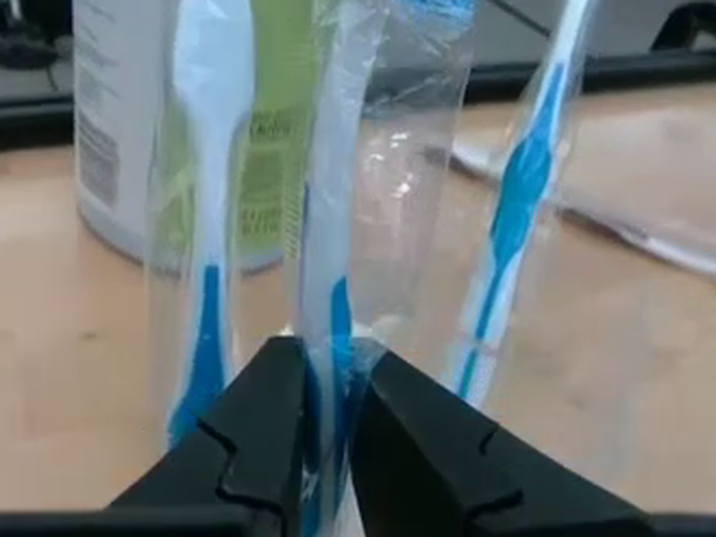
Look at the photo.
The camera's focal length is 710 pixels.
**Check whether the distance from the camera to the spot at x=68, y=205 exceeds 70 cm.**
Nope.

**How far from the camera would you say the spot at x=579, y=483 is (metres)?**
Approx. 0.068 m.

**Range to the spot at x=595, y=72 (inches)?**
Approx. 19.6 in.

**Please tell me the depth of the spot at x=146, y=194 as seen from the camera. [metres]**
Approx. 0.249 m.

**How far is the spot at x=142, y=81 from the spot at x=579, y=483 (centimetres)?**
Approx. 19.8 cm.

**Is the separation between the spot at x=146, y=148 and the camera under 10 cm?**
Nope.

